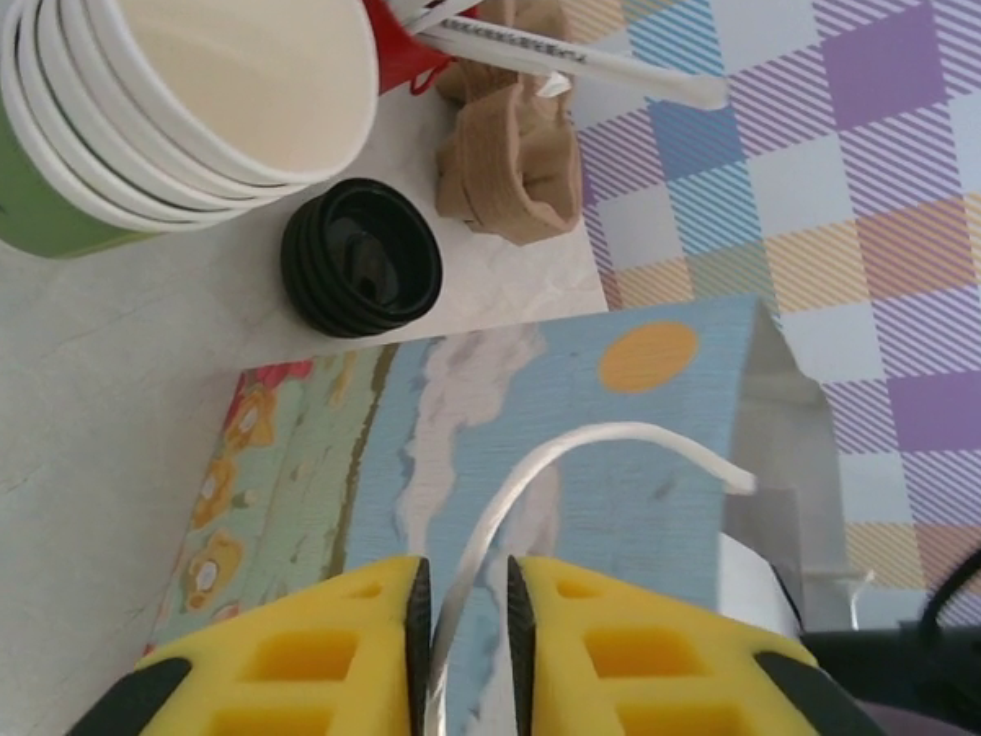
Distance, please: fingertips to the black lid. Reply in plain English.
My estimate: 31 centimetres.
